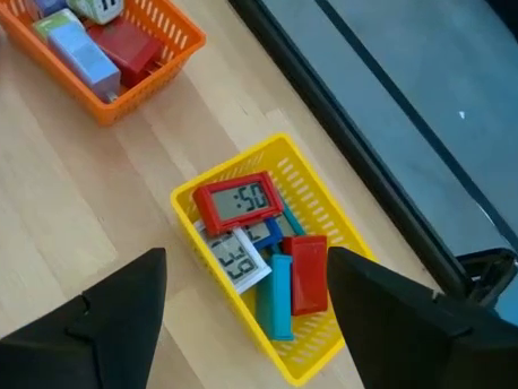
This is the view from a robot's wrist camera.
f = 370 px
Operator: Is the red digital clock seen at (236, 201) small enough across to fit between gripper fingers set to 20 mm?
Robot: nope
Operator: The yellow bin seen at (300, 356) is the target. Which way does the orange bin seen at (181, 29) have to move in the image to reach it, right or left?
Robot: right
Operator: the spot where the red digital clock seen at (236, 201) is: what camera-relative move (left/right, up/down, forward/back) gets the orange bin seen at (181, 29) there?
Robot: right by 45 mm / down by 146 mm / back by 40 mm
Operator: With respect to the picture, does the yellow bin seen at (300, 356) head down or up to reach the red digital clock?
Robot: up
